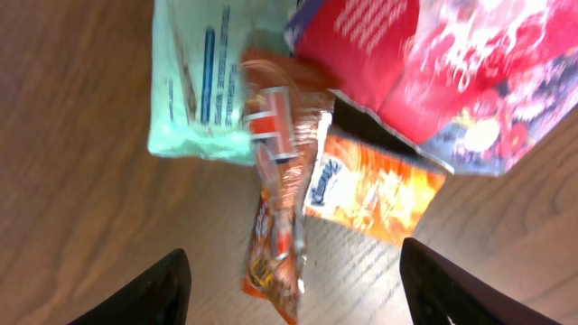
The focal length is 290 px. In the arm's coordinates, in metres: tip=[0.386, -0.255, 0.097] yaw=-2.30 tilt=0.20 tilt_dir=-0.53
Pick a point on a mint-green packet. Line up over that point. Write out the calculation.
Mint-green packet: pixel (205, 30)
Where the gripper would land: (293, 177)
Gap right in the picture ≈ -0.045 m
Gap up in the picture ≈ 0.087 m
Picture right, in the arm's axes = (cos(yaw), sin(yaw)) = (cos(-2.30), sin(-2.30)) = (-0.666, -0.746)
Picture up, in the arm's axes = (-sin(yaw), cos(yaw)) = (0.746, -0.666)
Move = gap right × picture right + gap up × picture up = -0.045 × (-0.666, -0.746) + 0.087 × (0.746, -0.666) = (0.095, -0.024) m
Goal = tip + move = (0.386, -0.255) + (0.095, -0.024) = (0.481, -0.279) m
Distance to move = √(0.095² + (-0.024)²) = 0.098 m
Lined up before moving (within 0.02 m)? 0.098 ≥ 0.02, so no
